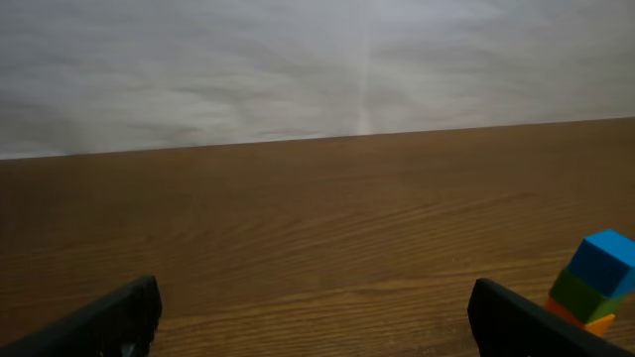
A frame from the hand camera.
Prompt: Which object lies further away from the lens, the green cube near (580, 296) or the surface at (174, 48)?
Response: the surface at (174, 48)

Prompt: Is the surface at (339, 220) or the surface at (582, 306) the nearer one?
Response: the surface at (582, 306)

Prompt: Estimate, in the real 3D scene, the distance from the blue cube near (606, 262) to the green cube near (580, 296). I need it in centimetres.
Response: about 3.0 cm

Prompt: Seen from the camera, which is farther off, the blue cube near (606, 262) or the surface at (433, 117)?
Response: the surface at (433, 117)

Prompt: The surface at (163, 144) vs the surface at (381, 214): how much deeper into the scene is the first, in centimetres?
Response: about 17.2 cm

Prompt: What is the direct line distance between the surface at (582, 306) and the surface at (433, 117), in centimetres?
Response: about 53.6 cm

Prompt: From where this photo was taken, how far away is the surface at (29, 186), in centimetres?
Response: about 48.2 cm

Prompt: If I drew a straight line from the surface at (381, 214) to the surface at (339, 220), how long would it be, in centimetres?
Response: about 5.9 cm

